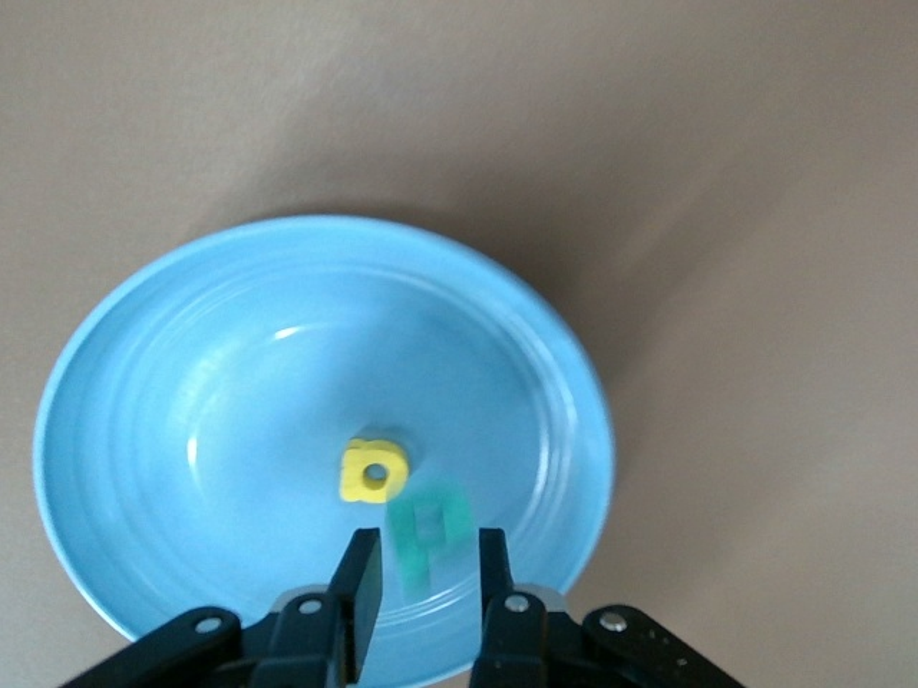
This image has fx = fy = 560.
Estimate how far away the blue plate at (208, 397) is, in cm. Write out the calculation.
Real span ≈ 19.1 cm
Opposite edges: (48, 386), (609, 501)
Span in pixels = √((609 − 48)² + (501 − 386)²) = 573 px
Depth = focal length × real span ÷ span in pixels = 560 × 19.1 ÷ 573 = 18.7 cm
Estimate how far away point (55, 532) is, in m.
0.184
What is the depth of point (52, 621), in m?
0.227
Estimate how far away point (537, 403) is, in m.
0.206
